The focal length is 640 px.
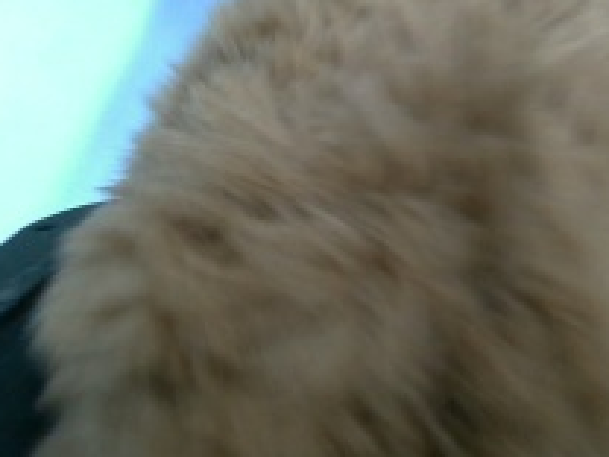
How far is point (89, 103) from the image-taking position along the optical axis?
22.7 centimetres

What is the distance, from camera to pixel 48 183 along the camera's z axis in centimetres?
21.3

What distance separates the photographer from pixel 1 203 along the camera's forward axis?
21.0 centimetres

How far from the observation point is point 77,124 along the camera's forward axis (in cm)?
22.3

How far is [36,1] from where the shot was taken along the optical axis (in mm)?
252

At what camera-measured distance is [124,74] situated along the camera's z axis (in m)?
0.233

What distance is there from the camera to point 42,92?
23.1 centimetres
